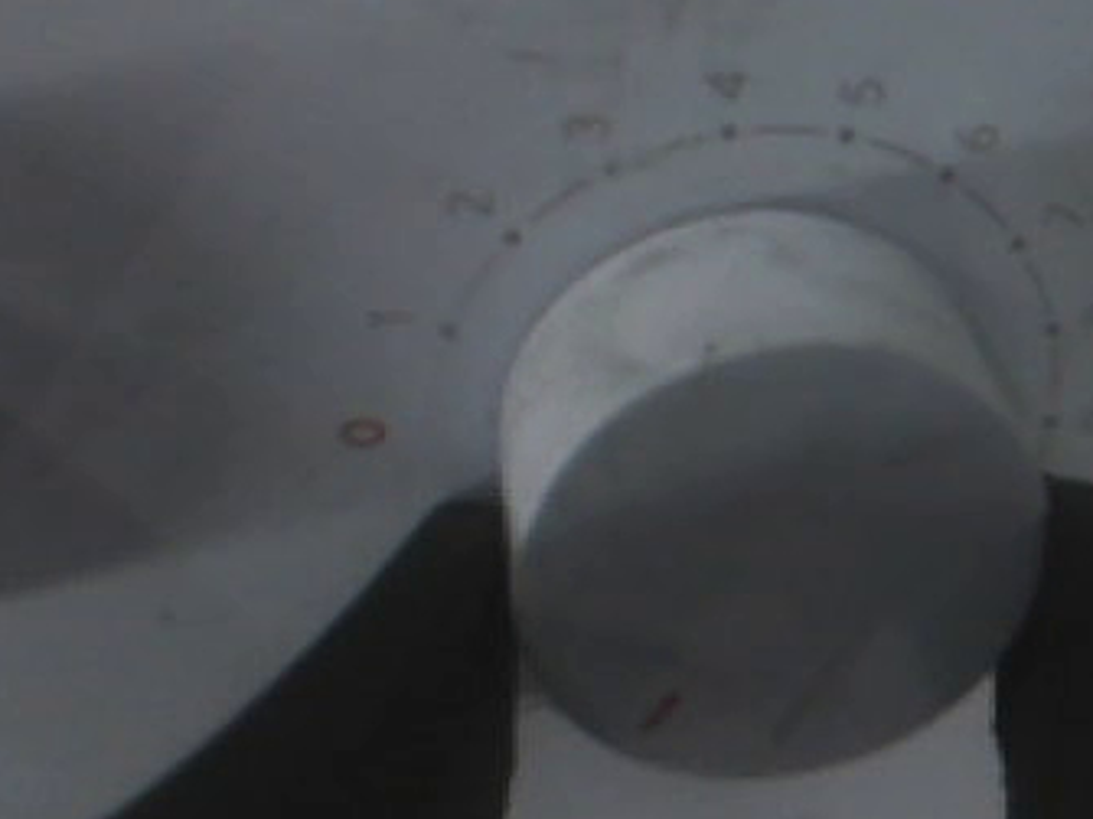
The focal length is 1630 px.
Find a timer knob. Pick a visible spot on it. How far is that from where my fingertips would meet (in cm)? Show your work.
Where the fingertips would meet: at (754, 618), depth ≈ 12.0 cm
Timer knob: at (768, 435), depth ≈ 10.1 cm
Forward = object depth - fingertip depth = 10.1 - 12.0 = -1.9 cm
Right of the fingertips ≈ 0.1 cm
Down from the fingertips ≈ -1.6 cm
Total distance = sqrt(forward^2 + right^2 + down^2) = sqrt((-1.9)^2 + 0.1^2 + (-1.6)^2) = 2.5 cm
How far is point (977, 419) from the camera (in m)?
0.10
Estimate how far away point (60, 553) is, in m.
0.12
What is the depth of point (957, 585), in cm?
10.8
